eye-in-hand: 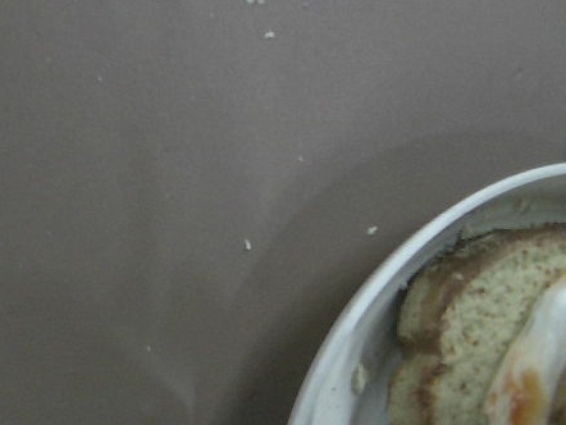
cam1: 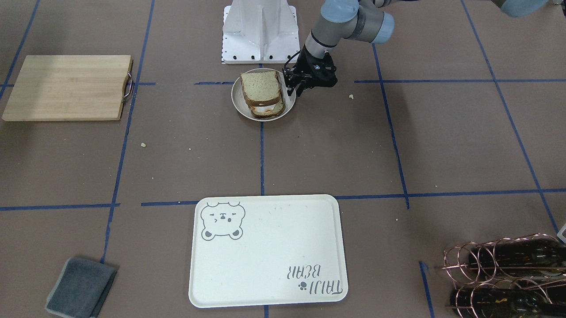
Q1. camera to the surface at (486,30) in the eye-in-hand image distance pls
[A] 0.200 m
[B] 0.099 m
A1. A

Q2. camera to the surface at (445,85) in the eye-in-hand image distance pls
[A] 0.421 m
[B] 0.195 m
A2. B

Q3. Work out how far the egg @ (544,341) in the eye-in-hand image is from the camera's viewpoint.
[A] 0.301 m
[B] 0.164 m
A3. B

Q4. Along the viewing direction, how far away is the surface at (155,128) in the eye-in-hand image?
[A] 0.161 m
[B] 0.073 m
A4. A

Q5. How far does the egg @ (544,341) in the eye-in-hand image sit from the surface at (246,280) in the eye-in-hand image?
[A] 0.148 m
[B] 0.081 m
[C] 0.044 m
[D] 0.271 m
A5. B

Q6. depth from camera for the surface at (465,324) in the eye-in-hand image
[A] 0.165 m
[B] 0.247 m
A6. A

